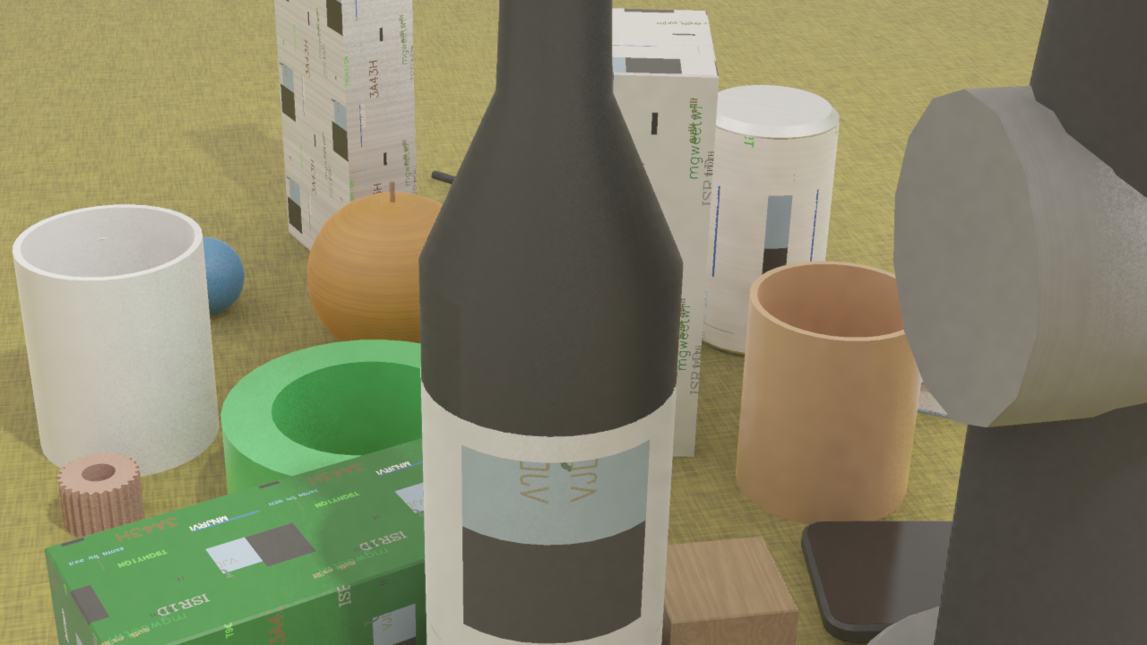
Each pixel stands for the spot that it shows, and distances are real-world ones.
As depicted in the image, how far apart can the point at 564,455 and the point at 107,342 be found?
0.948 feet

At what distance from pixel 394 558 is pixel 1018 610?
0.658 feet

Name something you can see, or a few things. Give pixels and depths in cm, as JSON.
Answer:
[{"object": "cube", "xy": [726, 596], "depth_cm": 56.5}]

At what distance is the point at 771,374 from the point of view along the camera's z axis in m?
0.666

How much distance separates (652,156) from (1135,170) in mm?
279

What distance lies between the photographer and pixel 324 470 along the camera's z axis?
592 mm

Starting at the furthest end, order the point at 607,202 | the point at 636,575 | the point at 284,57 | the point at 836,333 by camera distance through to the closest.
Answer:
the point at 284,57 → the point at 836,333 → the point at 636,575 → the point at 607,202

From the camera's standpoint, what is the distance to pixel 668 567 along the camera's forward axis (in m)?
0.579

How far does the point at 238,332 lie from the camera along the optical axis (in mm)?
825

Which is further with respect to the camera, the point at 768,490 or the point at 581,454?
the point at 768,490

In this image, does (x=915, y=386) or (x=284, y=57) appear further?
(x=284, y=57)

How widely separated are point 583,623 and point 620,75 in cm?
24.8

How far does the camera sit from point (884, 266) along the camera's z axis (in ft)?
2.994

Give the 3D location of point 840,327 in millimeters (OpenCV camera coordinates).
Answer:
(117, 2, 719)

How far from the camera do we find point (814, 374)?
0.653 metres

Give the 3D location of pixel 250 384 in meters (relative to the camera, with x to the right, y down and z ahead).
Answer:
(-0.134, 0.026, 0.682)

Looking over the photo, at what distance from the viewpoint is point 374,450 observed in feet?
2.369

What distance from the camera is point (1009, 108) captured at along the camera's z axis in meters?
0.423
